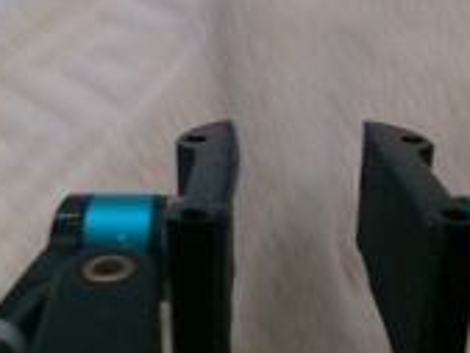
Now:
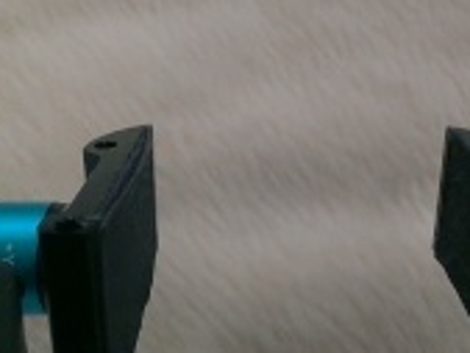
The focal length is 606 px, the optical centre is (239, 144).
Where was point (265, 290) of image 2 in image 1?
hidden
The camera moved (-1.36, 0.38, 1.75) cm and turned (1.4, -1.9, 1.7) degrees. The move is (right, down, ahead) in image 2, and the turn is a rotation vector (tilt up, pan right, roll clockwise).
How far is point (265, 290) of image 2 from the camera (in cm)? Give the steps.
Match in image 1: hidden, so can't triangulate
Estimated depth: about 14.9 cm
